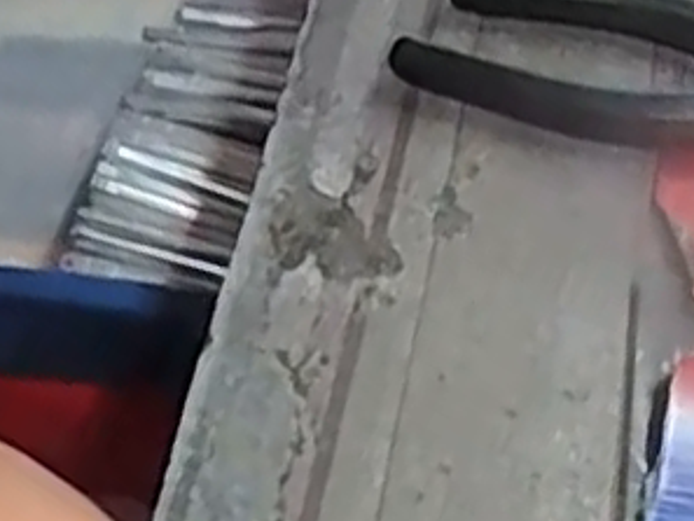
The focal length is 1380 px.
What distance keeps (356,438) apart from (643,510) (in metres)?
0.07

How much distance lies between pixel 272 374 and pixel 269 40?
26.8cm

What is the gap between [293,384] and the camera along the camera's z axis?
0.33m

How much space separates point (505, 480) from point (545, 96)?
0.12 m

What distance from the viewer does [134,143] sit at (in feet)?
1.73

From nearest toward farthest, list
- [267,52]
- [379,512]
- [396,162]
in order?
[379,512], [396,162], [267,52]

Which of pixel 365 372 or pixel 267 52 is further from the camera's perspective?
pixel 267 52

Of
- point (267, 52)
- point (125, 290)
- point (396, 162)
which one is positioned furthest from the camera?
point (267, 52)

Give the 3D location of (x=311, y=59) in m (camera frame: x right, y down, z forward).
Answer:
(-0.010, -0.058, 0.404)

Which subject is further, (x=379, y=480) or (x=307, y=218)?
(x=307, y=218)

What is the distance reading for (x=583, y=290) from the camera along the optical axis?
0.34 m

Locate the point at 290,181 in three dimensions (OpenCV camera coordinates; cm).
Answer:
(-1.5, -2.1, 37.4)

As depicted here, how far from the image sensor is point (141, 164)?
0.52 metres

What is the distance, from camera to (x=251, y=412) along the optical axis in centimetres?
33.0

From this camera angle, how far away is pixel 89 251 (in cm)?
49.3

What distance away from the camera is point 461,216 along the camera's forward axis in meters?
0.36

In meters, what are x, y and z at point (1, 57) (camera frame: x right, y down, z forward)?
(-0.159, -0.093, 0.661)

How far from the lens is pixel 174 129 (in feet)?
1.74

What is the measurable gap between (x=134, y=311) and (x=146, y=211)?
3.8 centimetres

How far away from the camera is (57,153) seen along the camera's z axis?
0.61 metres

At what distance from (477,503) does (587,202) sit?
0.10 meters

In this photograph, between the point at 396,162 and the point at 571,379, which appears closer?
the point at 571,379

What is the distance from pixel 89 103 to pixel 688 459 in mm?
394
